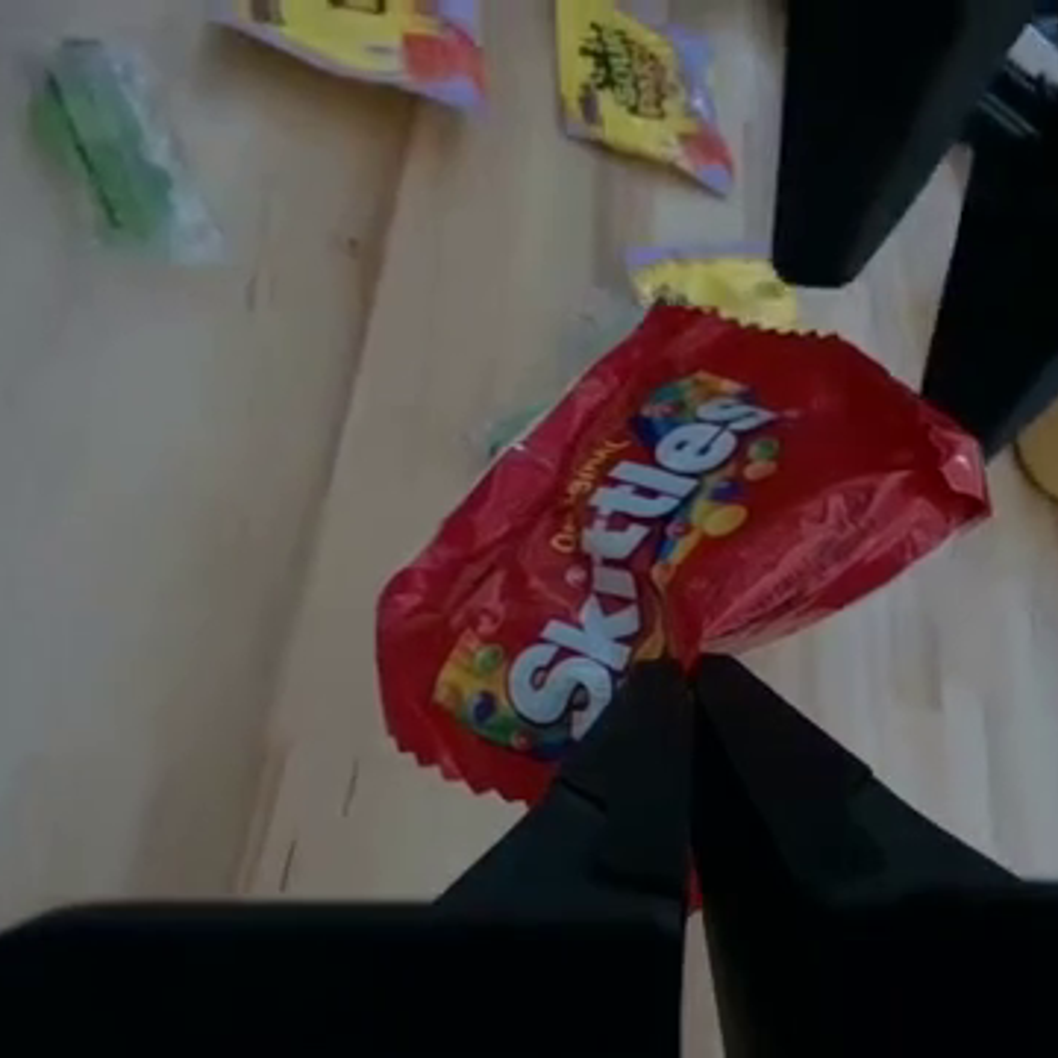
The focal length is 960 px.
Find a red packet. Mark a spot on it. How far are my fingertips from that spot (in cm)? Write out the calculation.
Where the fingertips would meet: pixel (665, 697), depth ≈ 10.9 cm
Red packet: pixel (656, 542), depth ≈ 11.9 cm
Forward = object depth - fingertip depth = 11.9 - 10.9 = 1.0 cm
Right of the fingertips ≈ 0.0 cm
Down from the fingertips ≈ -1.7 cm
Distance = sqrt(forward^2 + right^2 + down^2) = sqrt(1.0^2 + 0.0^2 + (-1.7)^2) = 2.0 cm
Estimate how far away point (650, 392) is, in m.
0.135
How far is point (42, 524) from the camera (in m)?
0.199
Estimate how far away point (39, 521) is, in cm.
19.8
